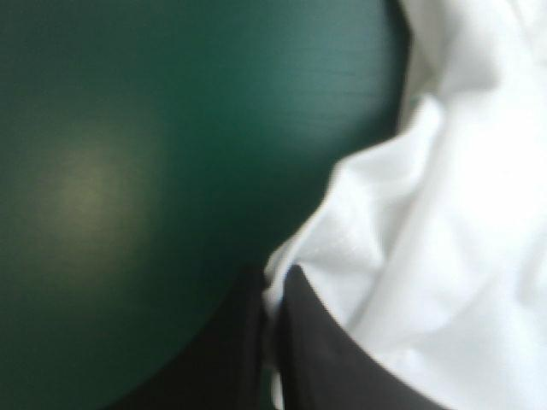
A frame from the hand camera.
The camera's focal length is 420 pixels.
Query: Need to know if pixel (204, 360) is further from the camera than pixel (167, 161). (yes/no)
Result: No
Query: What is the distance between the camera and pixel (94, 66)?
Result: Roughly 163mm from the viewpoint.
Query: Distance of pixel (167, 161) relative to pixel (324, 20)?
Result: I'd say 81mm.
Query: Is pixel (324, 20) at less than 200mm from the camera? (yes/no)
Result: Yes
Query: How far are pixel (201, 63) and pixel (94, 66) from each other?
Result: Roughly 41mm.
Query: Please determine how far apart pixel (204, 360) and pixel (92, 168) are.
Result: It comes to 116mm.
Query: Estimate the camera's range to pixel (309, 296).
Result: Its depth is about 96mm.
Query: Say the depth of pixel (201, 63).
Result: Its depth is about 163mm.
